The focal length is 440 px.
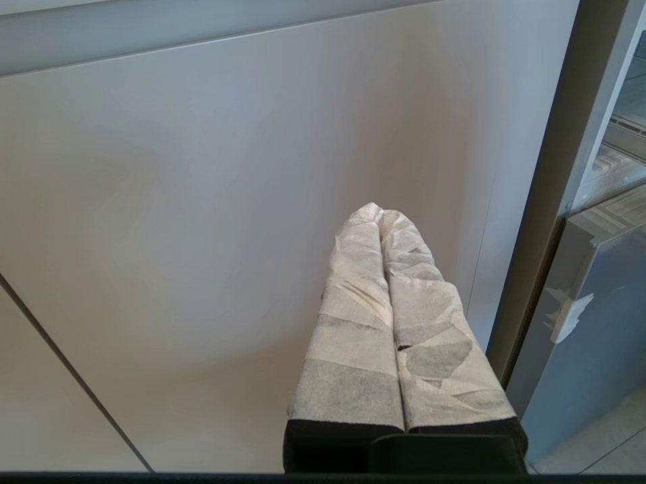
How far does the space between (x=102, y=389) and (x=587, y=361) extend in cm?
78.0

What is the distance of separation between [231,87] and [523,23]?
26.9cm

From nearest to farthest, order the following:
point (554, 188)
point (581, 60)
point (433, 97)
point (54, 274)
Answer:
point (54, 274) < point (433, 97) < point (581, 60) < point (554, 188)

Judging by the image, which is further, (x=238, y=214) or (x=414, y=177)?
(x=414, y=177)

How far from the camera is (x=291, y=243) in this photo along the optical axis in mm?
401

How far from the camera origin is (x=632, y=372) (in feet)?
3.26

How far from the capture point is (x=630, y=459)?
1048mm

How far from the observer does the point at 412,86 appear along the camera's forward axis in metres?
0.36

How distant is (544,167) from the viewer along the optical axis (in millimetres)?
548

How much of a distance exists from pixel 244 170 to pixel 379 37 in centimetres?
14.2

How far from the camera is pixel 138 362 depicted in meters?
0.40

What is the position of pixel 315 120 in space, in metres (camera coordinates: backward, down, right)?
(-0.341, -0.094, -0.005)

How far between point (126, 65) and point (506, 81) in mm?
332

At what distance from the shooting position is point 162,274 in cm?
35.5

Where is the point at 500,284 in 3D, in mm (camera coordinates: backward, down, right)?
(-647, 63, 268)

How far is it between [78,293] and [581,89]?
530mm

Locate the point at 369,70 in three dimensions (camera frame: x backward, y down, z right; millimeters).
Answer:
(-337, -133, 36)

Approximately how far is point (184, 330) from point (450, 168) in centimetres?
30.3

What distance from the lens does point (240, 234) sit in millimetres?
368

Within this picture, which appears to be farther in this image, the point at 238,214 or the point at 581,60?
the point at 581,60

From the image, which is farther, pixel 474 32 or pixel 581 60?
pixel 581 60

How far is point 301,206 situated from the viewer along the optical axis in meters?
0.38

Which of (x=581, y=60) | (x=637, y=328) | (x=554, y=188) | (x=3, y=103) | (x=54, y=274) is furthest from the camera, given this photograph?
(x=637, y=328)
